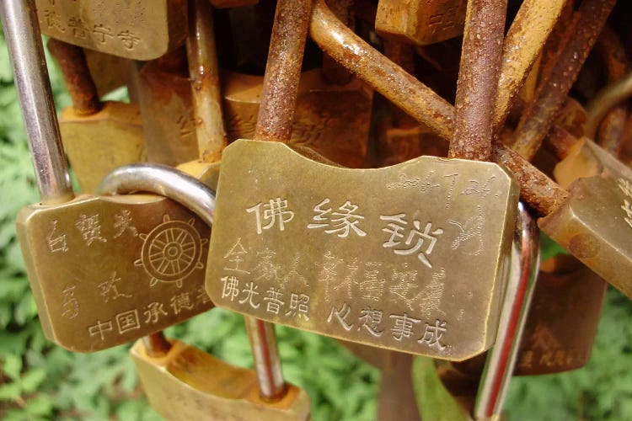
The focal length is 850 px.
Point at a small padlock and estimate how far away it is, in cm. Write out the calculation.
Position in the image: (99, 237)
Endpoints: (2, 9), (149, 333)
Apparent size = √((149 - 2)² + (333 - 9)²) = 356 px
Physical size ≈ 6.2 cm
Depth = focal length × physical size / apparent size = 850 × 6.2 / 356 = 14.8 cm
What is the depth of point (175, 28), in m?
0.147
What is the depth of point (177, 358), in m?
0.177
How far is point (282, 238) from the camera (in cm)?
13.7
